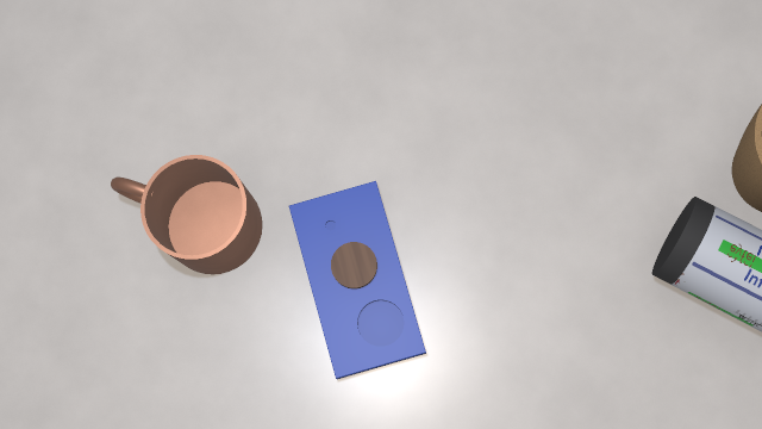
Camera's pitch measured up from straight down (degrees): 11
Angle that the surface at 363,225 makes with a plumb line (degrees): 90
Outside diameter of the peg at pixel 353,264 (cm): 3.6
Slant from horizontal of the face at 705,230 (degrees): 9
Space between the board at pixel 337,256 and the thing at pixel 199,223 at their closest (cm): 2.4
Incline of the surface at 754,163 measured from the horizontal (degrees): 86
